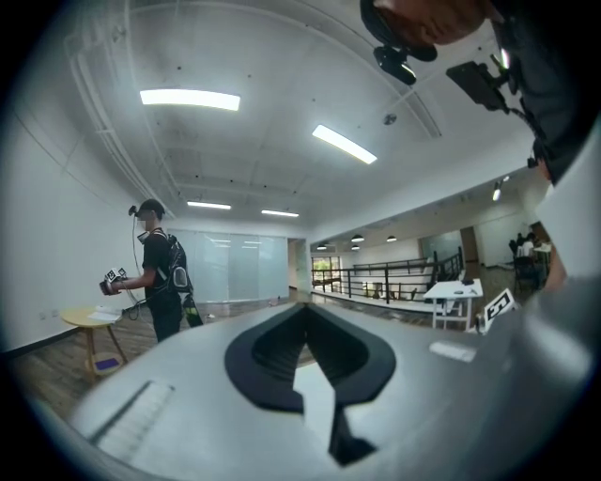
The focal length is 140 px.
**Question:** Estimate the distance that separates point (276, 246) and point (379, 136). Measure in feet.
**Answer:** 13.8 feet

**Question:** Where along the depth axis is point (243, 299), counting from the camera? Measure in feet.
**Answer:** 12.9 feet

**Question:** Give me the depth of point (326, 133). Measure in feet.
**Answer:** 4.9 feet

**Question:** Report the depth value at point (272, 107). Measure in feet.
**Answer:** 5.8 feet

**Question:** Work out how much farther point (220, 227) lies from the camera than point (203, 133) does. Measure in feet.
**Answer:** 7.0 feet

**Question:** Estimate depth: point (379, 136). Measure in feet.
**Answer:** 7.5 feet

